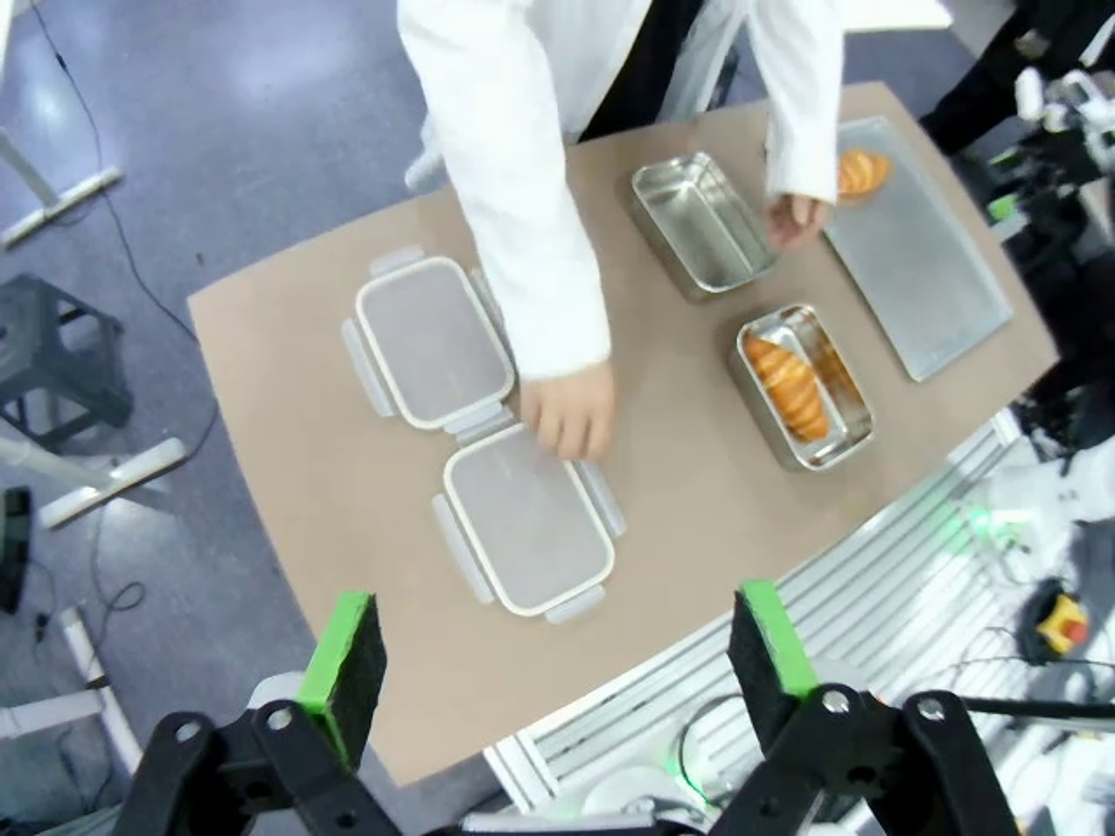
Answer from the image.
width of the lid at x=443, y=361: 0.13 m
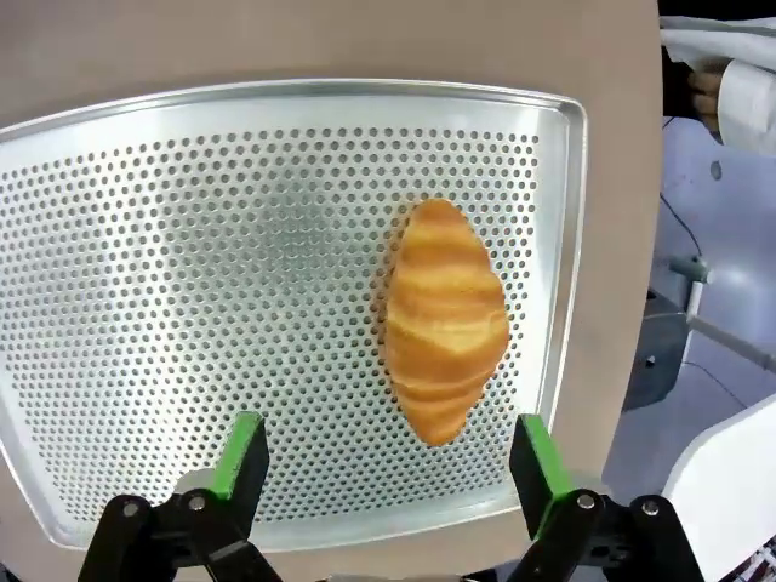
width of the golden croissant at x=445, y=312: 0.06 m
